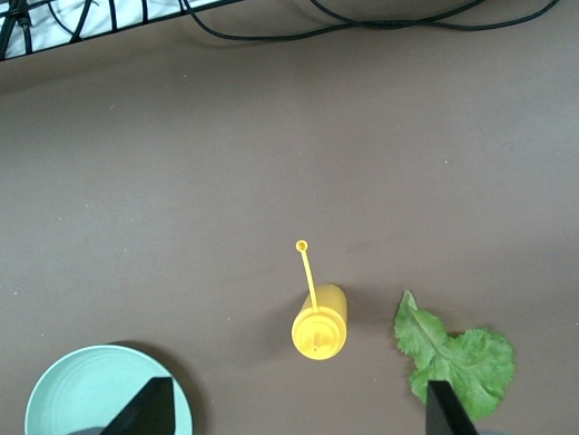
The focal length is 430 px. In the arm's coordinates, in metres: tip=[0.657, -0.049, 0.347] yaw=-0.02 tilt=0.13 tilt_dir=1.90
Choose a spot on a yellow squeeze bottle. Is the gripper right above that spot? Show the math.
Yellow squeeze bottle: at (321, 320)
Spot straight below the gripper: (331, 295)
Offset right in the image ≈ -0.006 m
Offset up in the image ≈ -0.012 m
Image right, in the arm's axes = (cos(yaw), sin(yaw)) = (cos(-0.02), sin(-0.02)) = (1.000, -0.020)
Image up, in the arm's axes = (-sin(yaw), cos(yaw)) = (0.020, 1.000)
Move = offset right × image right + offset up × image up = -0.006 × (1.000, -0.020) + (-0.012) × (0.020, 1.000) = (-0.006, -0.012) m
New position = tip + move = (0.657, -0.049) + (-0.006, -0.012) = (0.651, -0.061) m
Length of the move = √((-0.006)² + (-0.012)²) = 0.013 m
Lined up (within 0.02 m)? 0.013 < 0.02, so yes
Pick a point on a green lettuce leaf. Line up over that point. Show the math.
Green lettuce leaf: at (474, 359)
Spot straight below the gripper: (331, 295)
Offset right in the image ≈ 0.162 m
Offset up in the image ≈ -0.085 m
Image right, in the arm's axes = (cos(yaw), sin(yaw)) = (cos(-0.02), sin(-0.02)) = (1.000, -0.020)
Image up, in the arm's axes = (-sin(yaw), cos(yaw)) = (0.020, 1.000)
Move = offset right × image right + offset up × image up = 0.162 × (1.000, -0.020) + (-0.085) × (0.020, 1.000) = (0.160, -0.088) m
New position = tip + move = (0.657, -0.049) + (0.160, -0.088) = (0.817, -0.137) m
Length of the move = √(0.160² + (-0.088)²) = 0.183 m
Lined up before moving (within 0.02 m)? 0.183 ≥ 0.02, so no
